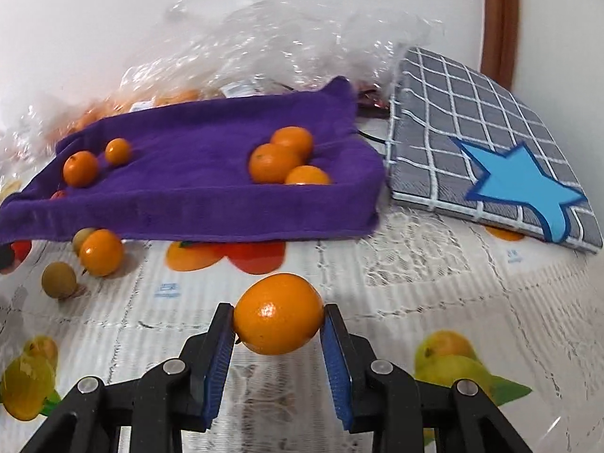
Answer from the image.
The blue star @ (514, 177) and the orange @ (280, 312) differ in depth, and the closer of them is the orange.
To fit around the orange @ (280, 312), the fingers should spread 3.4 cm.
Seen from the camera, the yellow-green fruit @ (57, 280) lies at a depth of 15.7 cm.
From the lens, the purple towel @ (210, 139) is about 31.8 cm away.
